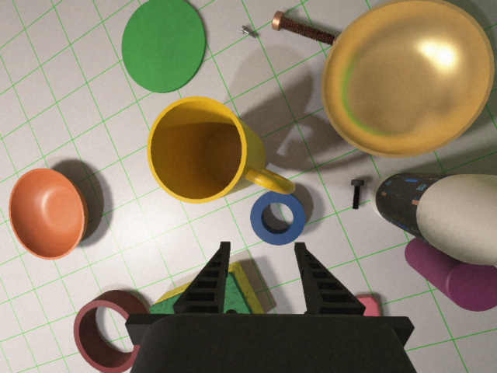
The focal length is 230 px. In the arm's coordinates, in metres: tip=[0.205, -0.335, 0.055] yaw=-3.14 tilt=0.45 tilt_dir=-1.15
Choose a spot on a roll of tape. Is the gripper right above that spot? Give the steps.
Roll of tape: pixel (270, 231)
Spot straight below the gripper: (273, 218)
Error right in the picture ~ -0.001 m
Error up in the picture ~ -0.010 m
Picture right, in the arm's axes = (cos(yaw), sin(yaw)) = (cos(-3.14), sin(-3.14)) = (-1.000, -0.002)
Picture up, in the arm's axes = (-sin(yaw), cos(yaw)) = (0.002, -1.000)
Move = error right * picture right + error up * picture up = -0.001 * (-1.000, -0.002) + (-0.010) * (0.002, -1.000) = (0.001, 0.010) m
Goal = tip + move = (0.205, -0.335) + (0.001, 0.010) = (0.206, -0.325) m
Distance to move = sqrt(0.001**2 + 0.010**2) = 0.010 m
Lined up (within 0.02 m)? 0.010 < 0.02, so yes
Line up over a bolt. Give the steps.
Bolt: pixel (356, 192)
Spot straight below the gripper: (273, 218)
Error right in the picture ~ 0.081 m
Error up in the picture ~ 0.032 m
Picture right, in the arm's axes = (cos(yaw), sin(yaw)) = (cos(-3.14), sin(-3.14)) = (-1.000, -0.002)
Picture up, in the arm's axes = (-sin(yaw), cos(yaw)) = (0.002, -1.000)
Move = error right * picture right + error up * picture up = 0.081 * (-1.000, -0.002) + 0.032 * (0.002, -1.000) = (-0.081, -0.032) m
Goal = tip + move = (0.205, -0.335) + (-0.081, -0.032) = (0.124, -0.367) m
Distance to move = sqrt((-0.081)**2 + (-0.032)**2) = 0.087 m
Already lined up (within 0.02 m)? 0.087 >= 0.02, so no
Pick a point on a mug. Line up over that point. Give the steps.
Mug: pixel (207, 153)
Spot straight below the gripper: (273, 218)
Error right in the picture ~ -0.073 m
Error up in the picture ~ 0.070 m
Picture right, in the arm's axes = (cos(yaw), sin(yaw)) = (cos(-3.14), sin(-3.14)) = (-1.000, -0.002)
Picture up, in the arm's axes = (-sin(yaw), cos(yaw)) = (0.002, -1.000)
Move = error right * picture right + error up * picture up = -0.073 * (-1.000, -0.002) + 0.070 * (0.002, -1.000) = (0.073, -0.070) m
Goal = tip + move = (0.205, -0.335) + (0.073, -0.070) = (0.278, -0.405) m
Distance to move = sqrt(0.073**2 + (-0.070)**2) = 0.101 m
Already lined up (within 0.02 m)? 0.101 >= 0.02, so no
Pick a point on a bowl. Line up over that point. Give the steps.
Bowl: pixel (407, 78)
Spot straight below the gripper: (273, 218)
Error right in the picture ~ 0.120 m
Error up in the picture ~ 0.138 m
Picture right, in the arm's axes = (cos(yaw), sin(yaw)) = (cos(-3.14), sin(-3.14)) = (-1.000, -0.002)
Picture up, in the arm's axes = (-sin(yaw), cos(yaw)) = (0.002, -1.000)
Move = error right * picture right + error up * picture up = 0.120 * (-1.000, -0.002) + 0.138 * (0.002, -1.000) = (-0.120, -0.138) m
Goal = tip + move = (0.205, -0.335) + (-0.120, -0.138) = (0.085, -0.473) m
Distance to move = sqrt((-0.120)**2 + (-0.138)**2) = 0.183 m
Already lined up (within 0.02 m)? 0.183 >= 0.02, so no
